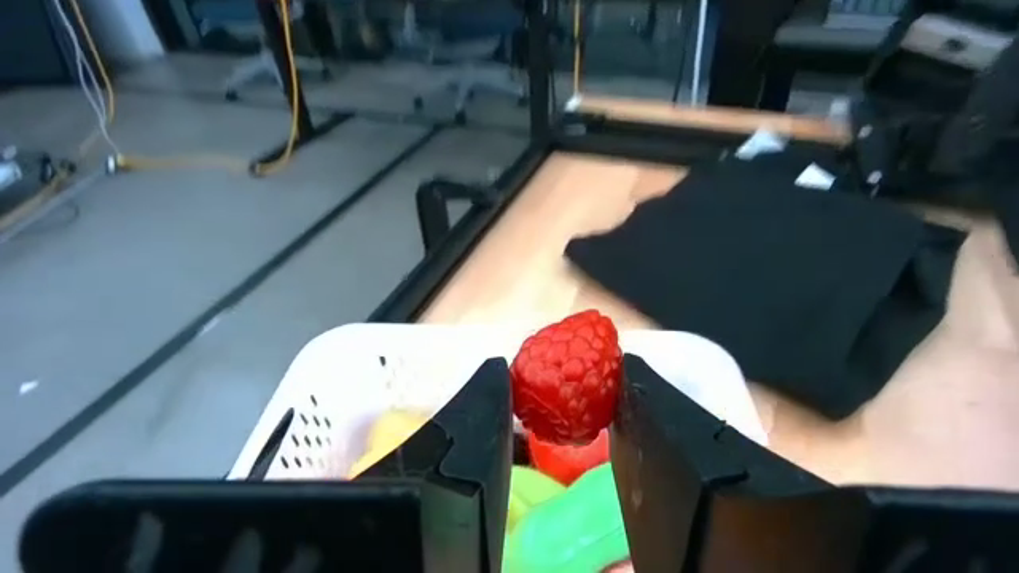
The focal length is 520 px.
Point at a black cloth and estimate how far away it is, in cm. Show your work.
Position in the image: (793, 271)
Edge pixels: (645, 202), (922, 338)
Size in pixels = sqrt((922 - 645)^2 + (338 - 202)^2) = 309 px
True size: about 22.0 cm
Distance from the camera = focal length * true size / size in pixels = 520 * 22.0 / 309 = 37.0 cm
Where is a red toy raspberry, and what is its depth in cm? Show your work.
Position in the image: (567, 363)
Edge pixels: (511, 377), (620, 377)
Size in pixels = 620 - 511 = 109 px
True size: about 2.0 cm
Distance from the camera = focal length * true size / size in pixels = 520 * 2.0 / 109 = 9.5 cm
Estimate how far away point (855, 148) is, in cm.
50.0
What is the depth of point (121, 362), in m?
1.48
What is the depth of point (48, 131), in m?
2.90
